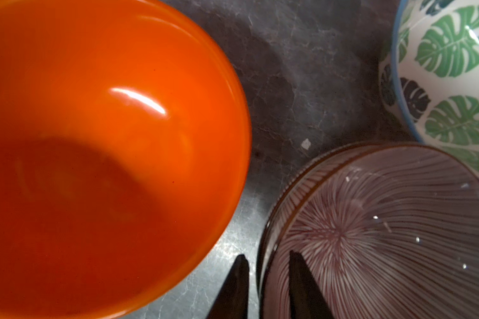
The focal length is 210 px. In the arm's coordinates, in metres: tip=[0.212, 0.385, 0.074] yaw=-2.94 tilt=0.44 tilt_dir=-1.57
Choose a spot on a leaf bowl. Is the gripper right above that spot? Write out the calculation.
Leaf bowl: pixel (477, 73)
Going straight down, the gripper lands at: (267, 266)
Error right in the picture ~ 0.155 m
Error up in the picture ~ 0.097 m
Picture right, in the arm's axes = (cos(yaw), sin(yaw)) = (cos(-2.94), sin(-2.94)) = (-0.980, -0.200)
Picture up, in the arm's axes = (-sin(yaw), cos(yaw)) = (0.200, -0.980)
Move = error right * picture right + error up * picture up = 0.155 * (-0.980, -0.200) + 0.097 * (0.200, -0.980) = (-0.133, -0.126) m
Goal = tip + move = (0.212, 0.385) + (-0.133, -0.126) = (0.079, 0.259) m
Length of the move = sqrt((-0.133)**2 + (-0.126)**2) = 0.183 m
Lined up (within 0.02 m)? 0.183 >= 0.02, so no
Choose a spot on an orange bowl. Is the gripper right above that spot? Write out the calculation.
Orange bowl: pixel (107, 123)
Going straight down, the gripper lands at: (267, 266)
Error right in the picture ~ -0.082 m
Error up in the picture ~ 0.060 m
Picture right, in the arm's axes = (cos(yaw), sin(yaw)) = (cos(-2.94), sin(-2.94)) = (-0.980, -0.200)
Picture up, in the arm's axes = (-sin(yaw), cos(yaw)) = (0.200, -0.980)
Move = error right * picture right + error up * picture up = -0.082 * (-0.980, -0.200) + 0.060 * (0.200, -0.980) = (0.092, -0.042) m
Goal = tip + move = (0.212, 0.385) + (0.092, -0.042) = (0.304, 0.343) m
Length of the move = sqrt(0.092**2 + (-0.042)**2) = 0.101 m
Lined up (within 0.02 m)? 0.101 >= 0.02, so no
